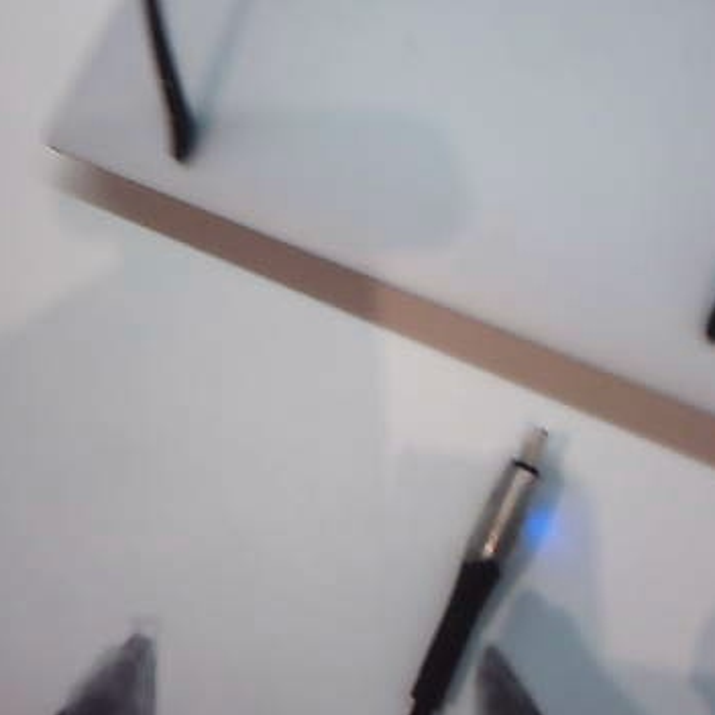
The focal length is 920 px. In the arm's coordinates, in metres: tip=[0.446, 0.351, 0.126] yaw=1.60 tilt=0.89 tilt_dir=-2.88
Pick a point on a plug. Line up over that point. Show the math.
Plug: at (506, 506)
Spot straight below the gripper: (469, 623)
Offset right in the image ≈ 0.007 m
Offset up in the image ≈ 0.022 m
Image right, in the arm's axes = (cos(yaw), sin(yaw)) = (cos(1.60), sin(1.60)) = (-0.029, 1.000)
Image up, in the arm's axes = (-sin(yaw), cos(yaw)) = (-1.000, -0.029)
Move = offset right × image right + offset up × image up = 0.007 × (-0.029, 1.000) + 0.022 × (-1.000, -0.029) = (-0.022, 0.006) m
Target = tip + move = (0.446, 0.351) + (-0.022, 0.006) = (0.424, 0.357) m
Length of the move = √((-0.022)² + 0.006²) = 0.023 m
Lined up to begin with (within 0.02 m)? 0.023 ≥ 0.02, so no
